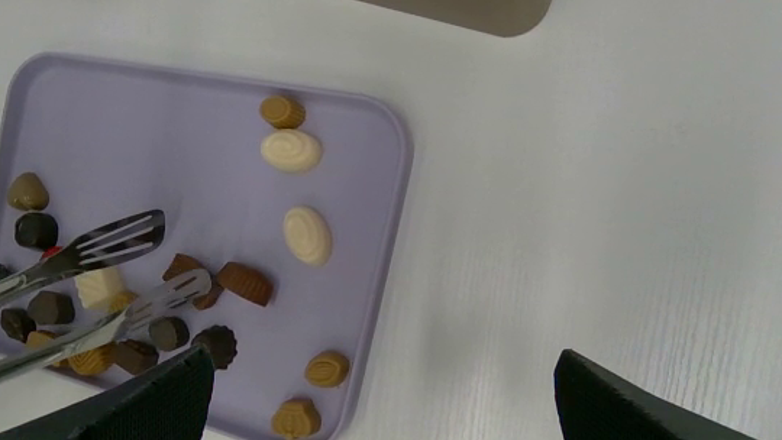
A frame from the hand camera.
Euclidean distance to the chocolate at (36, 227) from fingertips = 349 millimetres
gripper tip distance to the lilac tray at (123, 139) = 326 millimetres
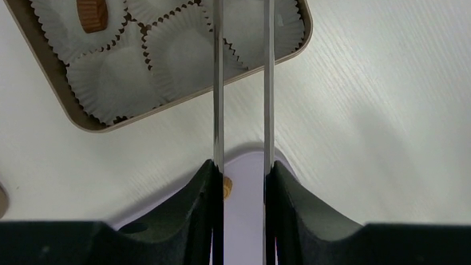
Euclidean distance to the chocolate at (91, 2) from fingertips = 179 millimetres
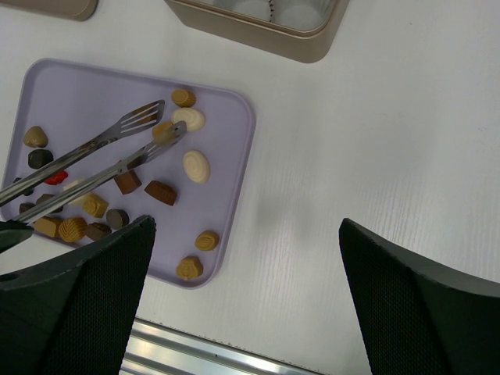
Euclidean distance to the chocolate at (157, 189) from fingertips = 208 millimetres
